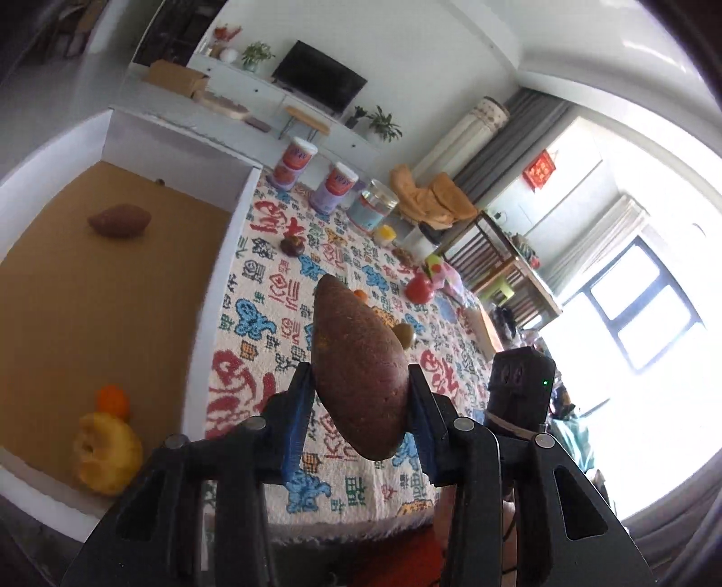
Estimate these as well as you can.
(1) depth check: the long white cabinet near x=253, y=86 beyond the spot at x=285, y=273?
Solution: Yes
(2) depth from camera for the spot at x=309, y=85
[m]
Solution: 2.190 m
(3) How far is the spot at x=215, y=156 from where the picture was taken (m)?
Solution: 0.349 m
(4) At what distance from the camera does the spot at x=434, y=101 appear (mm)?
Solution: 2401 mm
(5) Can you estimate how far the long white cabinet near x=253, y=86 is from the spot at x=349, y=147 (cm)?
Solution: 123.5 cm
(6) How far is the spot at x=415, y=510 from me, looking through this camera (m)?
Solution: 0.297 m
